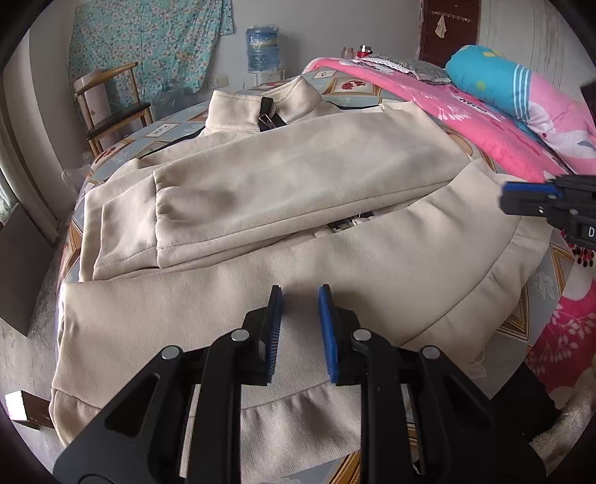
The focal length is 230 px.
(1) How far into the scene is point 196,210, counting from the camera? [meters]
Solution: Roughly 0.172 meters.
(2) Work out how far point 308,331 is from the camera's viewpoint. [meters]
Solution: Roughly 0.113 meters.
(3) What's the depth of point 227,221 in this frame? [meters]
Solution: Roughly 0.161 meters.
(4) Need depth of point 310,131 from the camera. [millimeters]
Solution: Roughly 258 millimeters.
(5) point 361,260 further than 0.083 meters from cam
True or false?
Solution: True.
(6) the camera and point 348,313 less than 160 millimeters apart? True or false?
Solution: True.
